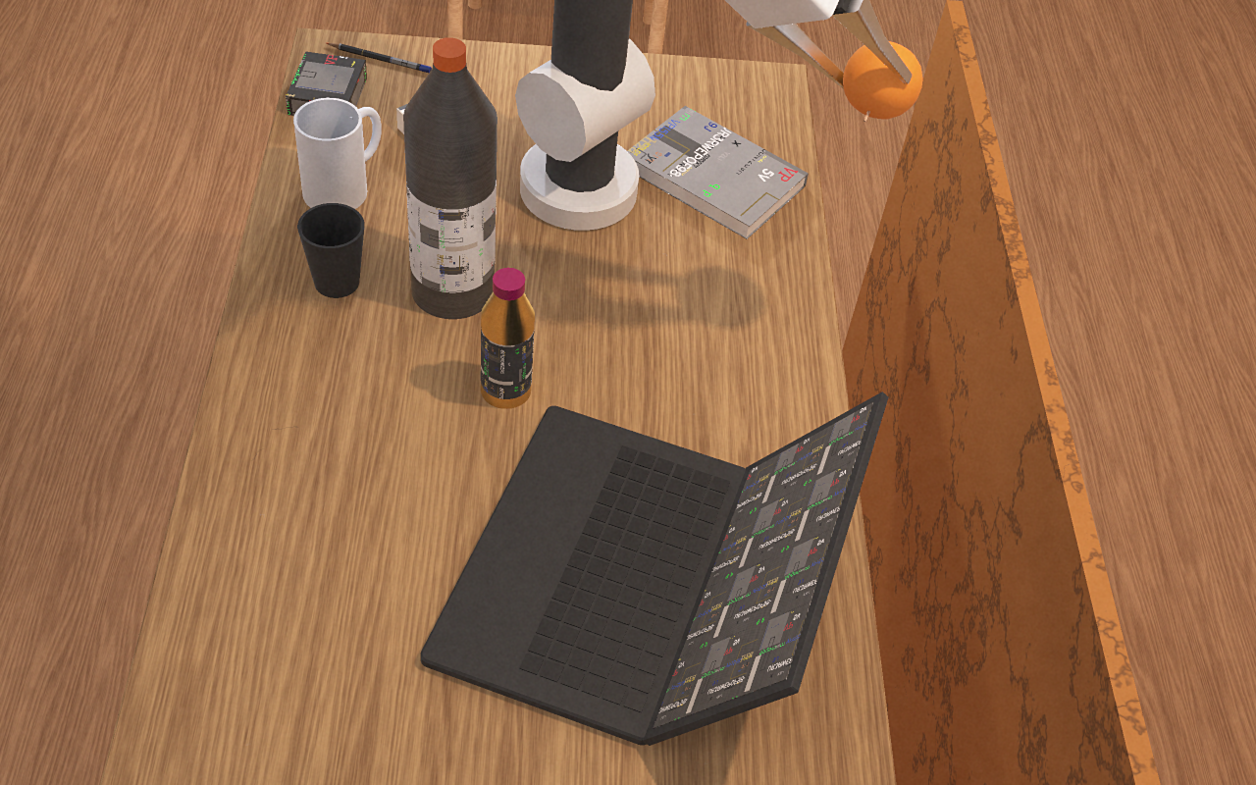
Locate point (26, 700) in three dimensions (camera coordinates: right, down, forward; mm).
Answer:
(-831, 424, 1957)

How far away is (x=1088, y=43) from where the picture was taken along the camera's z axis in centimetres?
318.6

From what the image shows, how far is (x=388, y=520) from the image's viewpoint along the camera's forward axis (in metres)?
1.316

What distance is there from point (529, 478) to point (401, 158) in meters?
0.490

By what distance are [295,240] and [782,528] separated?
0.651m

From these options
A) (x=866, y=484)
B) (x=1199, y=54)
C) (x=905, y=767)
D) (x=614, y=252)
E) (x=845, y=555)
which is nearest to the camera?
(x=845, y=555)

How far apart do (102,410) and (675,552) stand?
1335 mm

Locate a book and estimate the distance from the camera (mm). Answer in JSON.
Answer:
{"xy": [716, 172], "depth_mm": 1641}

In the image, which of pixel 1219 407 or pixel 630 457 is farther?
pixel 1219 407

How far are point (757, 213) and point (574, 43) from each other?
0.991 ft

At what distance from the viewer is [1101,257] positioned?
2729mm

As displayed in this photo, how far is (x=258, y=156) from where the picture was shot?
2713 mm

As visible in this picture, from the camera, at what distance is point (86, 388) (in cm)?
231.7

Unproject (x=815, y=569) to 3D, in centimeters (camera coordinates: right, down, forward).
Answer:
(14.9, 14.1, 112.7)

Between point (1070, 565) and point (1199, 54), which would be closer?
point (1070, 565)

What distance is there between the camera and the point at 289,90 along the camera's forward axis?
1.659 m

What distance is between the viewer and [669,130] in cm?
168.3

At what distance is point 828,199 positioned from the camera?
2.771m

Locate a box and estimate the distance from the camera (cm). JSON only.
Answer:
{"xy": [326, 79], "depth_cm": 167.7}
